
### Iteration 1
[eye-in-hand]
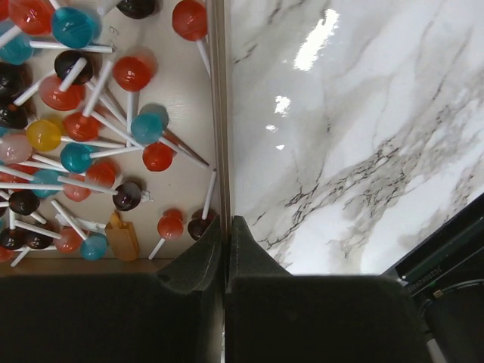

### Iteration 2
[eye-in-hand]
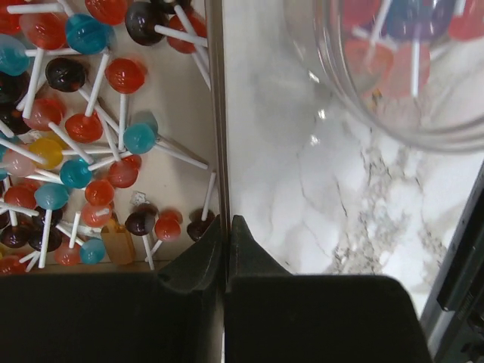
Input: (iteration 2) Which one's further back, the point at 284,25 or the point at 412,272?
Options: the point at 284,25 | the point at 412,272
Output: the point at 412,272
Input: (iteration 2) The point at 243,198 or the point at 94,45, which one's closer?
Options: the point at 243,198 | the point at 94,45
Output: the point at 94,45
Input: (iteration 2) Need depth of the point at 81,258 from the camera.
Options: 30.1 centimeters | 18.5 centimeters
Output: 18.5 centimeters
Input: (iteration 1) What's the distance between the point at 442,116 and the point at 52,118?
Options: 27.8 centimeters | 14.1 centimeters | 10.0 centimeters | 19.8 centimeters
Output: 19.8 centimeters
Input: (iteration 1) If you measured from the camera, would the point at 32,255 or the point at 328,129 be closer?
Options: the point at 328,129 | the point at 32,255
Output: the point at 328,129
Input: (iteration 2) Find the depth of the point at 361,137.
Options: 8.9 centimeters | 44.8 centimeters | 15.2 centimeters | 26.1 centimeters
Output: 15.2 centimeters
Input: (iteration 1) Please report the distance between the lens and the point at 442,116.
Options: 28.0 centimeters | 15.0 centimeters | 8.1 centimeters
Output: 15.0 centimeters
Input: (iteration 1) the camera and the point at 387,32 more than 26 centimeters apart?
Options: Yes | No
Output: No
